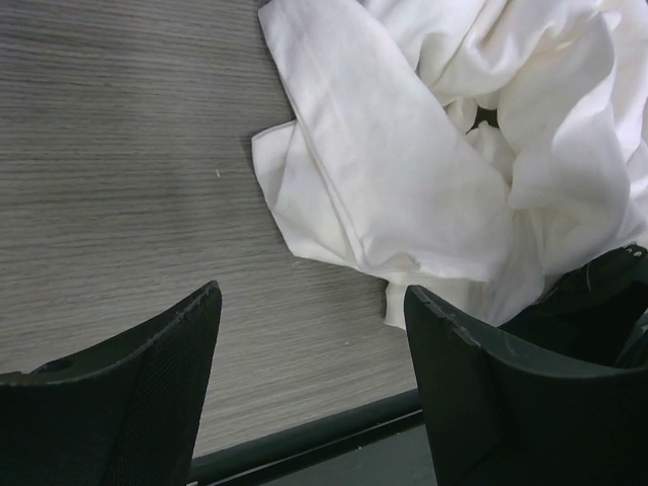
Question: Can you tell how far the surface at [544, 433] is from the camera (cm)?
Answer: Around 6.0 centimeters.

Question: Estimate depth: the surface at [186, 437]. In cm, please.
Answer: Around 10.9 centimeters.

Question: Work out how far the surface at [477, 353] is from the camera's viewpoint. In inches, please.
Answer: Around 3.3 inches.

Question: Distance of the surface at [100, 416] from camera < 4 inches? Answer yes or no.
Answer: Yes.

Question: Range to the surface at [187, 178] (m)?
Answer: Around 0.194 meters.

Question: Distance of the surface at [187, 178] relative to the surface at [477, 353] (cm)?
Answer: Around 15.9 centimeters.

